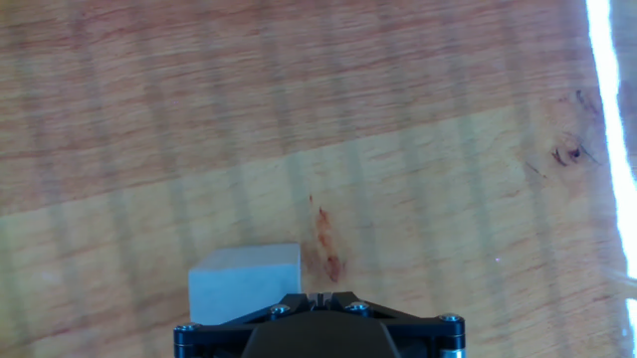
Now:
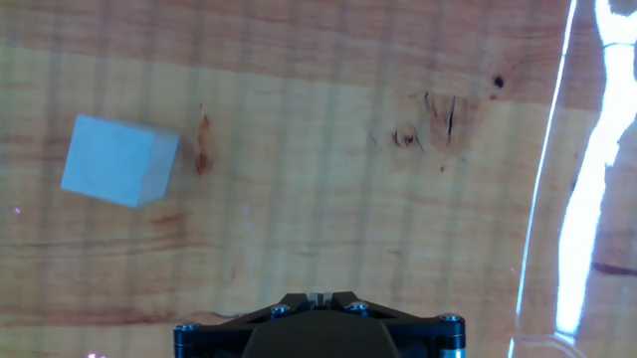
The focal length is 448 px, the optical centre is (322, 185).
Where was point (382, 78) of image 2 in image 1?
[519, 90]
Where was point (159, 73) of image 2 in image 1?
[248, 175]
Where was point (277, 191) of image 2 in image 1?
[434, 270]
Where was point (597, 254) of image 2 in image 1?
out of view
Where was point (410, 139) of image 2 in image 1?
[576, 153]
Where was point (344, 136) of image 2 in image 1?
[496, 176]
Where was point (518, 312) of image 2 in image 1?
out of view
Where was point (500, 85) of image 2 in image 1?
out of view
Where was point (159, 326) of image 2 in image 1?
out of view
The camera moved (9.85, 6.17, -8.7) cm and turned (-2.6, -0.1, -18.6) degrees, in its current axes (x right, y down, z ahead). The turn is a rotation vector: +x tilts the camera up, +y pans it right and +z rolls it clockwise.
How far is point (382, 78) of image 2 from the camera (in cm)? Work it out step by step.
Match in image 1: (519, 90)
Lens distortion: small
Corrected for the turn = (519, 90) rotated by (2.6, 0.1, 18.6) degrees = (545, 138)
Shift in x = 545 − 382 = 163 px
Pixels from centre = 545 − 322 = 223 px
Depth = (focal length × move right − pixels from centre × move ahead) / shift = (448 × 9.85 − 223 × (-8.7)) / 163 = (4412.8 − (-1940.1)) / 163 = 6352.9 / 163 = 39.0 cm
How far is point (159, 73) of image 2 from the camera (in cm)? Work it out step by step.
Match in image 1: (248, 175)
Lens distortion: small
Corrected for the turn = (248, 175) rotated by (2.6, 0.1, 18.6) degrees = (259, 132)
Shift in x = 259 − 159 = 100 px
Pixels from centre = 259 − 322 = -63 px
Depth = (focal length × move right − pixels from centre × move ahead) / shift = (448 × 9.85 − (-63) × (-8.7)) / 100 = (4412.8 − 548.1) / 100 = 3864.7 / 100 = 38.6 cm
